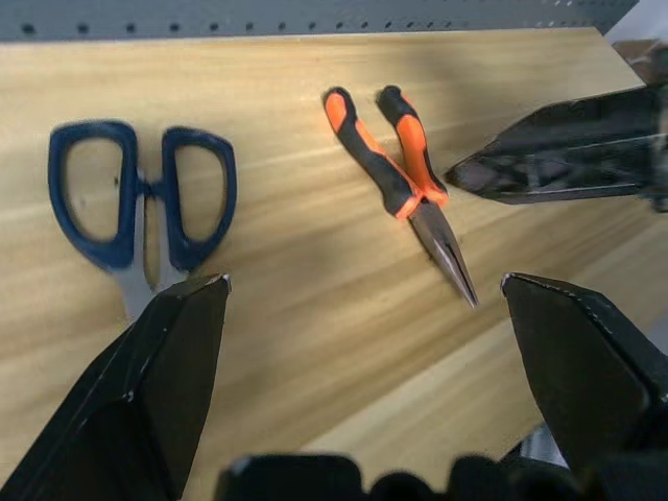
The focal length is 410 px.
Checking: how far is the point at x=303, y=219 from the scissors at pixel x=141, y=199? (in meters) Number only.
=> 0.077
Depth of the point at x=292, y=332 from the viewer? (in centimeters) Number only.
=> 19.0
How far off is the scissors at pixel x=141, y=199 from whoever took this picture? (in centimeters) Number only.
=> 18.4
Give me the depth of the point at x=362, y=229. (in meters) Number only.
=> 0.228
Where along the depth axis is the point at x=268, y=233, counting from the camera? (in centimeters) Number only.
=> 20.5
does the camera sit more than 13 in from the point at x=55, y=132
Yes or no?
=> No.
